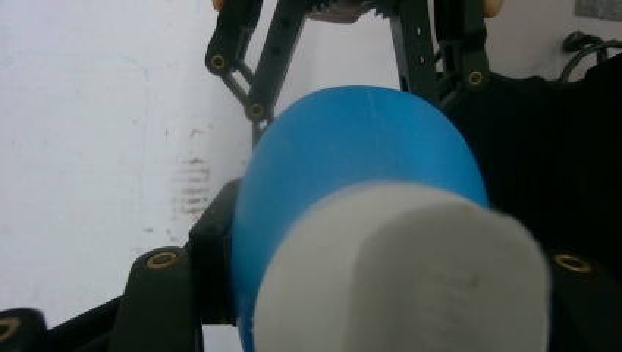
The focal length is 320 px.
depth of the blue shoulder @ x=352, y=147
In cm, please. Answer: 7.6 centimetres
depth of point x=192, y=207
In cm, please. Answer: 36.3 centimetres
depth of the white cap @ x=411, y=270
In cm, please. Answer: 5.5 centimetres
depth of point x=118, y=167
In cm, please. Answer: 36.3 centimetres
